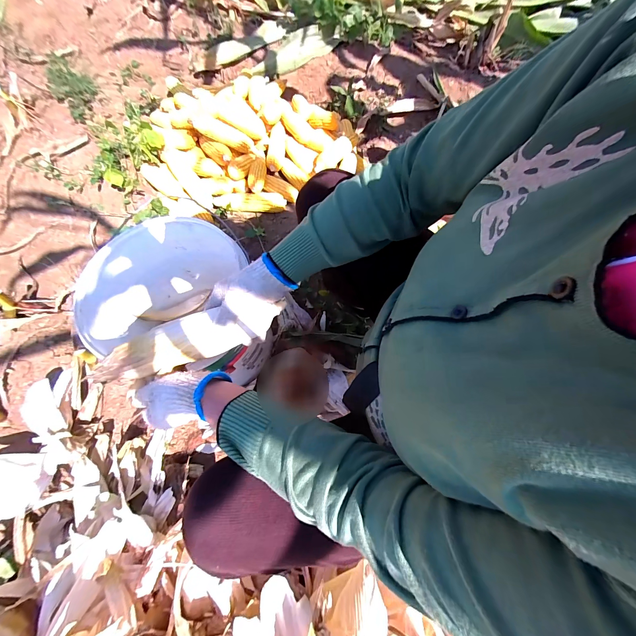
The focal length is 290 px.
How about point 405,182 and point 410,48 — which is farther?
point 410,48

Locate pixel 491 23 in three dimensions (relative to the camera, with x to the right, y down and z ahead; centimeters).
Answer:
(62.3, -105.7, 102.8)

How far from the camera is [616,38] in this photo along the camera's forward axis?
16.1 cm

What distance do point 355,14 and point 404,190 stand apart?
1.365m

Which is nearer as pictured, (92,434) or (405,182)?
(405,182)

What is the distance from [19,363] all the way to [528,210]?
1.126 meters

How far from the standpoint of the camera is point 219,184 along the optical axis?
879 millimetres

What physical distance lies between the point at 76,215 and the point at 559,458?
1355 millimetres

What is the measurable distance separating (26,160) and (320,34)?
120.8 cm

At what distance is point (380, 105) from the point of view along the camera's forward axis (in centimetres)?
105.3

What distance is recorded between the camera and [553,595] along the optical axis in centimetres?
12.4

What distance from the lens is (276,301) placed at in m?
0.411

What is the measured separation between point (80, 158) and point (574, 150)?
53.03 inches

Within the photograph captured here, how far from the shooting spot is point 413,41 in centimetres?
121.8

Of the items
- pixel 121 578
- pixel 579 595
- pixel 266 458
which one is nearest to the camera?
pixel 579 595

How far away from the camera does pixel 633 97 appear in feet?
0.507

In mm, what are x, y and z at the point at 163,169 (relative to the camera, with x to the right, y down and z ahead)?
(-481, -465, 894)

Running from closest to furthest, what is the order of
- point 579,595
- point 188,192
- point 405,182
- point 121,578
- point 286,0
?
point 579,595, point 405,182, point 121,578, point 188,192, point 286,0

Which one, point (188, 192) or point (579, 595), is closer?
point (579, 595)

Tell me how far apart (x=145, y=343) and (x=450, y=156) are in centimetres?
40.7

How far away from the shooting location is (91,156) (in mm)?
990

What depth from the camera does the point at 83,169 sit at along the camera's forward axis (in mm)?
976

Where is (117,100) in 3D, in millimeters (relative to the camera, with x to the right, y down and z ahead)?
(-822, -893, 1176)
